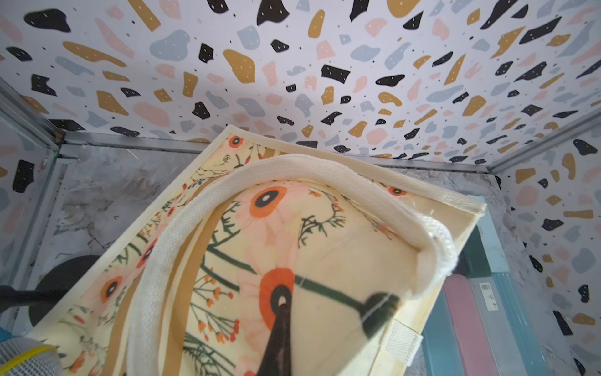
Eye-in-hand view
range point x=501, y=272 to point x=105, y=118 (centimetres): 94.9
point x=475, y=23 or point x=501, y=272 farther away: point x=501, y=272
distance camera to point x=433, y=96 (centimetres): 43.4
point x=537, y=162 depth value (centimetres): 62.3
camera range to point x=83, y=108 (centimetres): 37.7
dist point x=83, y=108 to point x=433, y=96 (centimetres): 66.9
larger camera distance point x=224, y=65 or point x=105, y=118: point x=105, y=118
